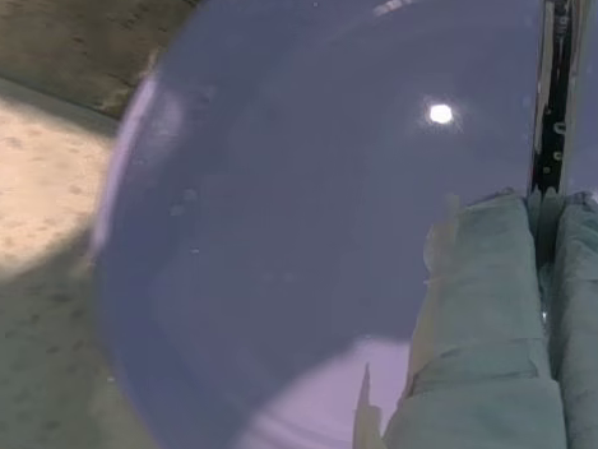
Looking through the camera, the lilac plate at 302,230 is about 23.4 centimetres away.
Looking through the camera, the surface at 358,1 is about 20.5 centimetres away.
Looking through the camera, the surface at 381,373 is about 25.9 centimetres away.
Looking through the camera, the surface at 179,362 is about 23.1 centimetres away.
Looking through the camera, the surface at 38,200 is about 22.4 centimetres away.
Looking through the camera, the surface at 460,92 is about 22.6 centimetres away.
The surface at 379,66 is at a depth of 21.7 centimetres.
